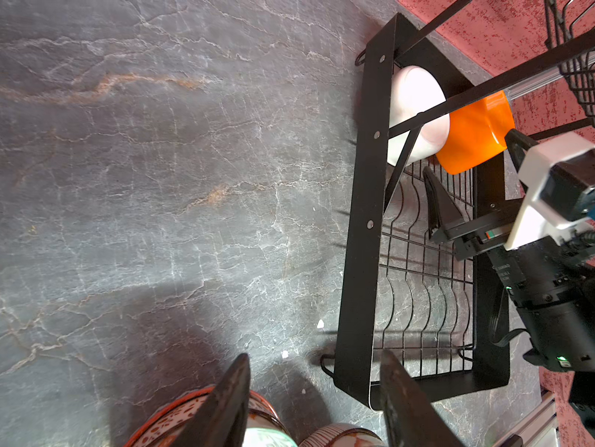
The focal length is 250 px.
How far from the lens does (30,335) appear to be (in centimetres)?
17.7

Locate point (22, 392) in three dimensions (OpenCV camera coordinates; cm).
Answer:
(-17.3, 10.0, 17.3)

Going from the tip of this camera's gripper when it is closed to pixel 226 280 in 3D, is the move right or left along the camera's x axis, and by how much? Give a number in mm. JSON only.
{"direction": "left", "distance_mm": 71}

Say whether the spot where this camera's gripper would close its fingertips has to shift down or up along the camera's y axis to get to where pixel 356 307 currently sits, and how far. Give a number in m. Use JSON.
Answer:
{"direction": "down", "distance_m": 0.026}

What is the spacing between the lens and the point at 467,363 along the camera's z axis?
0.383 metres

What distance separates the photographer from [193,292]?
22.5 centimetres

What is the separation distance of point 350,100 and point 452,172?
0.199 m

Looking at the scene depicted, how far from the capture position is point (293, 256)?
0.273m

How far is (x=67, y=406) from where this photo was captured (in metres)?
0.182

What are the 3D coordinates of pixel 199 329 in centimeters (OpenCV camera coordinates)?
(-8.4, 8.5, 22.4)

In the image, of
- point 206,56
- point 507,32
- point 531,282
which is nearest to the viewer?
point 531,282

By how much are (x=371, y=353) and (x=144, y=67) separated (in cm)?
30.2

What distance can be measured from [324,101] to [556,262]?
28.4cm

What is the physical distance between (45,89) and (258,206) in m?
0.174

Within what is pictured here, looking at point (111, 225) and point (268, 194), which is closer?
point (111, 225)

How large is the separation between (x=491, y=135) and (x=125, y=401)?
471 millimetres

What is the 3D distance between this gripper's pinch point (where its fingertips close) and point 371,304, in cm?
14.7

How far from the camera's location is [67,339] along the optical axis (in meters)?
0.185

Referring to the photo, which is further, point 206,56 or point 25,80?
point 206,56

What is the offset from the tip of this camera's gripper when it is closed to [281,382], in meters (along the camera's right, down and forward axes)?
(-0.021, 0.097, 0.158)

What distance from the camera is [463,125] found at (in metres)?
0.337

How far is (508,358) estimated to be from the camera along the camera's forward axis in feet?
1.120

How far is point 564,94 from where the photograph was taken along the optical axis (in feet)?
1.862

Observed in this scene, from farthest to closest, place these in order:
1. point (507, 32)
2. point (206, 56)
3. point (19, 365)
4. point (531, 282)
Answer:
point (507, 32), point (206, 56), point (531, 282), point (19, 365)

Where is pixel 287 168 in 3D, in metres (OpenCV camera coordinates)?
(-0.010, -0.057, 0.281)

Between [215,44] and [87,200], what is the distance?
7.01 inches

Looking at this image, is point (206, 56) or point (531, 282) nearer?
point (531, 282)
